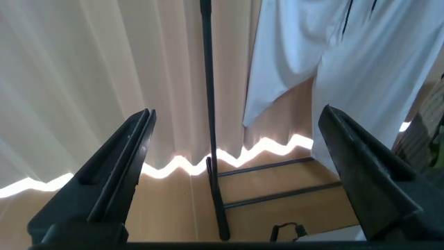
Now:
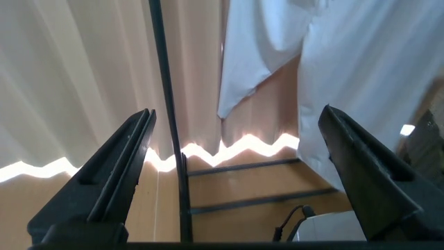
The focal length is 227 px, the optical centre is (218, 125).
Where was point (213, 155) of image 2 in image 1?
[236, 158]
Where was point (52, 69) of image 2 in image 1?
[107, 95]
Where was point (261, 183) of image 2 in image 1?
[280, 180]
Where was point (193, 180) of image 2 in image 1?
[221, 180]
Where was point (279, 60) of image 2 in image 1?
[296, 80]
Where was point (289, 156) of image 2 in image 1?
[303, 155]
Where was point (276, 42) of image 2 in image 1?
[294, 67]
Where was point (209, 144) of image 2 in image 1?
[232, 149]
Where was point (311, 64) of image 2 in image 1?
[324, 86]
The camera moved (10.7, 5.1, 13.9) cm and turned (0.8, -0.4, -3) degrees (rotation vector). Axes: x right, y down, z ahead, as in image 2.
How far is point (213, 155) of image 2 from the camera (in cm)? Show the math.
Same point in image 1: (236, 158)
Lens distortion: small
Without the rotation = (236, 158) rotated by (-0.8, 0.4, 3) degrees = (236, 162)
Parallax in x = 236 - 213 = 23 px
Pixels from centre = 236 - 218 = 18 px
Depth = (focal length * move right - pixels from centre * move ahead) / parallax = (227 * 10.7 - 18 * 13.9) / 23 = (2428.9 - 250.2) / 23 = 2178.7 / 23 = 94.7 cm
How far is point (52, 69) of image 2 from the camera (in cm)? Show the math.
Same point in image 1: (107, 95)
Lens distortion: small
Without the rotation = (107, 95) rotated by (-0.8, 0.4, 3) degrees = (111, 93)
Parallax in x = 111 - 52 = 59 px
Pixels from centre = 111 - 218 = -107 px
Depth = (focal length * move right - pixels from centre * move ahead) / parallax = (227 * 10.7 - (-107) * 13.9) / 59 = (2428.9 - (-1487.3)) / 59 = 3916.2 / 59 = 66.4 cm
